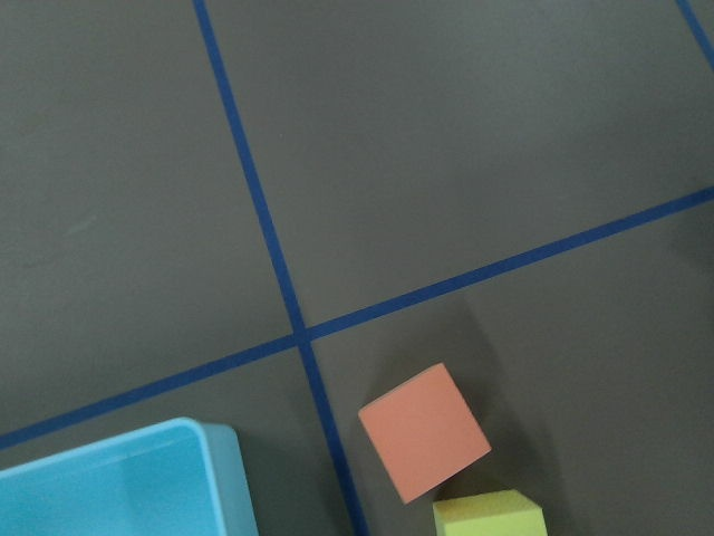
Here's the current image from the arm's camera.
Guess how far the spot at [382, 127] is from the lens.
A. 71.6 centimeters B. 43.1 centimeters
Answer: B. 43.1 centimeters
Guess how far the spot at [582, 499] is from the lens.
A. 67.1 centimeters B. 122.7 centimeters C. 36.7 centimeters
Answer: C. 36.7 centimeters
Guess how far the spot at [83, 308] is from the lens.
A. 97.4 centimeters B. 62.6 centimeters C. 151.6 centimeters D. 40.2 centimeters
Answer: D. 40.2 centimeters
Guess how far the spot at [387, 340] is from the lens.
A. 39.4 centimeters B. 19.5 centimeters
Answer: A. 39.4 centimeters
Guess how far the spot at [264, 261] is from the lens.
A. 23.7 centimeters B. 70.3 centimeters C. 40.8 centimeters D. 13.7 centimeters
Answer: C. 40.8 centimeters
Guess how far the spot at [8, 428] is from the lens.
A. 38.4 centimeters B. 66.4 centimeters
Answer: A. 38.4 centimeters
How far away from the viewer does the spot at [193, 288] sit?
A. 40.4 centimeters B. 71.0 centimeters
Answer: A. 40.4 centimeters
